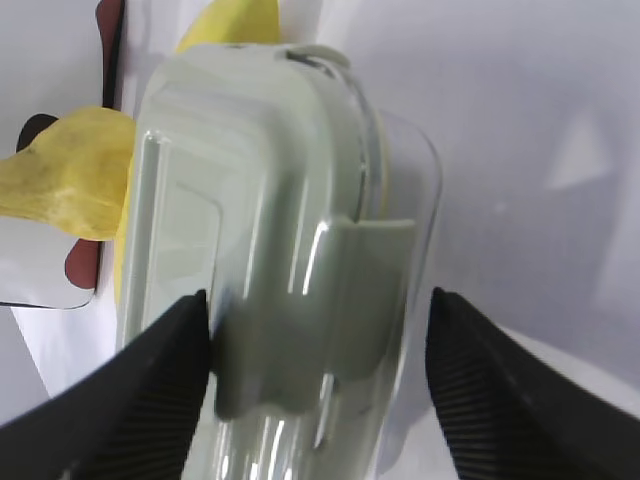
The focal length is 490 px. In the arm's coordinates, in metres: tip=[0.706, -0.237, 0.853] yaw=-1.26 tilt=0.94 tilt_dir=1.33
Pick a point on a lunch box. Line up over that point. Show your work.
Lunch box: pixel (270, 201)
Going straight down, the gripper lands at: (317, 324)
Gap right in the picture ~ 0.017 m (as if seen from straight overhead; perspective puts the point's pixel left of the landing spot)
Gap up in the picture ~ 0.029 m
Picture right, in the arm's axes = (cos(yaw), sin(yaw)) = (cos(-1.26), sin(-1.26)) = (0.306, -0.952)
Picture up, in the arm's axes = (-sin(yaw), cos(yaw)) = (0.952, 0.306)
Move = gap right * picture right + gap up * picture up = 0.017 * (0.306, -0.952) + 0.029 * (0.952, 0.306) = (0.033, -0.007) m
Goal = tip + move = (0.706, -0.237) + (0.033, -0.007) = (0.739, -0.244) m
Length of the move = sqrt(0.033**2 + (-0.007)**2) = 0.034 m
Lined up before moving (within 0.02 m)? 0.034 >= 0.02, so no
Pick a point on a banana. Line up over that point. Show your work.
Banana: pixel (232, 20)
Going straight down, the gripper lands at: (317, 324)
Gap right in the picture ~ -0.063 m
Gap up in the picture ~ 0.099 m
Picture right, in the arm's axes = (cos(yaw), sin(yaw)) = (cos(-1.26), sin(-1.26)) = (0.306, -0.952)
Picture up, in the arm's axes = (-sin(yaw), cos(yaw)) = (0.952, 0.306)
Move = gap right * picture right + gap up * picture up = -0.063 * (0.306, -0.952) + 0.099 * (0.952, 0.306) = (0.075, 0.090) m
Goal = tip + move = (0.706, -0.237) + (0.075, 0.090) = (0.781, -0.147) m
Length of the move = sqrt(0.075**2 + 0.090**2) = 0.117 m
Lined up before moving (within 0.02 m)? 0.117 >= 0.02, so no
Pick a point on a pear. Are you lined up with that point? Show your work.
Pear: pixel (70, 175)
Going straight down, the gripper lands at: (317, 324)
Gap right in the picture ~ -0.175 m
Gap up in the picture ~ 0.050 m
Picture right, in the arm's axes = (cos(yaw), sin(yaw)) = (cos(-1.26), sin(-1.26)) = (0.306, -0.952)
Picture up, in the arm's axes = (-sin(yaw), cos(yaw)) = (0.952, 0.306)
Move = gap right * picture right + gap up * picture up = -0.175 * (0.306, -0.952) + 0.050 * (0.952, 0.306) = (-0.006, 0.182) m
Goal = tip + move = (0.706, -0.237) + (-0.006, 0.182) = (0.700, -0.055) m
Length of the move = sqrt((-0.006)**2 + 0.182**2) = 0.182 m
Lined up (within 0.02 m)? 0.182 >= 0.02, so no
